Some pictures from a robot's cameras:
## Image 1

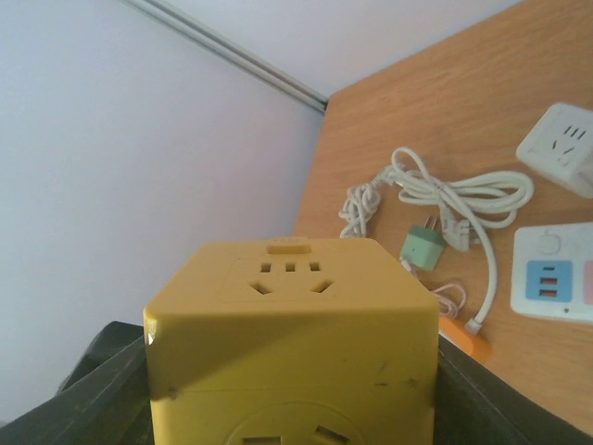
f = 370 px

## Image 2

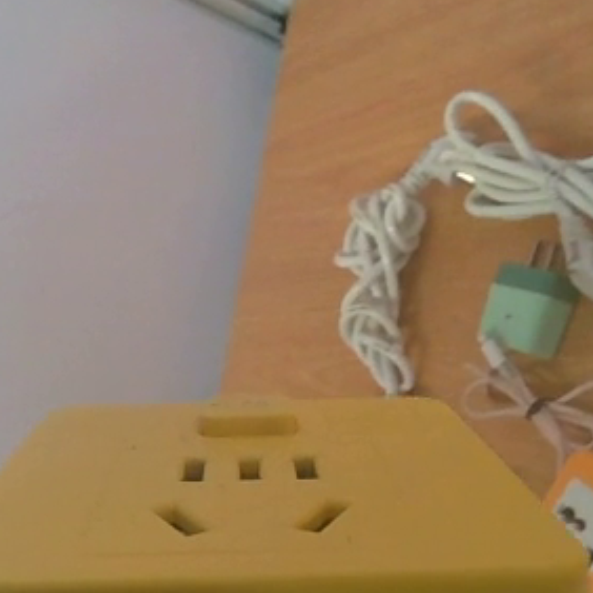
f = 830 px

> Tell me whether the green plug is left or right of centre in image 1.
right
